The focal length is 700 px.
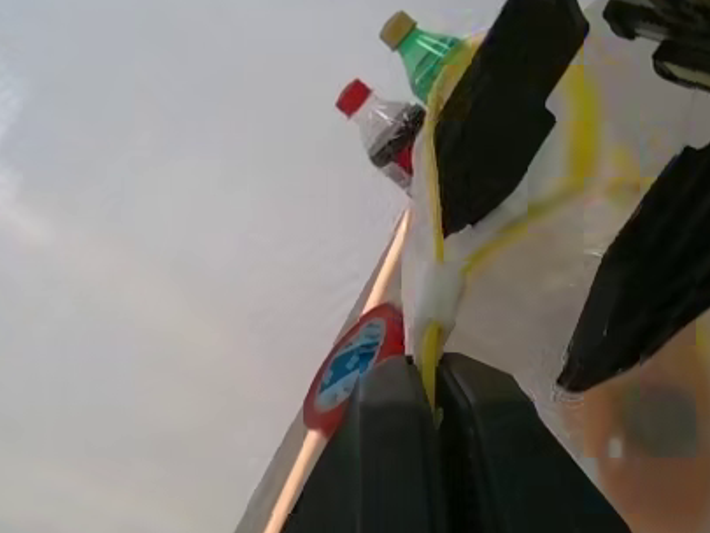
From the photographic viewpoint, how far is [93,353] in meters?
0.74

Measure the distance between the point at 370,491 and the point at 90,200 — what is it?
0.77 m

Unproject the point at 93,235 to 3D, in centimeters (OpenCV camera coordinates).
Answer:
(-28.9, -3.3, 76.8)

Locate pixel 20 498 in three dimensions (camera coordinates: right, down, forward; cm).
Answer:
(-34.3, 23.8, 68.8)

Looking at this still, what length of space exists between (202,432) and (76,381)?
0.15 meters

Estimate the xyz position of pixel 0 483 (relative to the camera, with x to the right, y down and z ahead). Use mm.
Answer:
(-361, 221, 685)

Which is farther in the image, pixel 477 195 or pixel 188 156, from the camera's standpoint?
pixel 188 156

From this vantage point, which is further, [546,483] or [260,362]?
[260,362]

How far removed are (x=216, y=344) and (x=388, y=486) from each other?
0.76m

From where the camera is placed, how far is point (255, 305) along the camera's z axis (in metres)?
0.83

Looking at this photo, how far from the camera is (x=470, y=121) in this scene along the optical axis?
0.561 ft

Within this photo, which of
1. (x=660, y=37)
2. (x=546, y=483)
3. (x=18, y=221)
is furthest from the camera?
(x=18, y=221)

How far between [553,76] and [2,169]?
712 millimetres

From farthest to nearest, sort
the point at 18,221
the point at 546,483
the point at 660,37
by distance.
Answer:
the point at 18,221 > the point at 660,37 > the point at 546,483

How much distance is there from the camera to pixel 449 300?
0.329 ft

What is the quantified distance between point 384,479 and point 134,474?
0.74 metres

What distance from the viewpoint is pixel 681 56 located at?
0.492 feet

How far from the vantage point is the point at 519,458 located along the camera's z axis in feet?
0.23

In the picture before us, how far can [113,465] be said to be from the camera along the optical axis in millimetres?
730

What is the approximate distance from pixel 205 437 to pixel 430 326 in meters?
0.73

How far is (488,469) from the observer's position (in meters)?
0.07

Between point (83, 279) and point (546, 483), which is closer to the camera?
point (546, 483)

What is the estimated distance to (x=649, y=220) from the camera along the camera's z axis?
13.0 cm
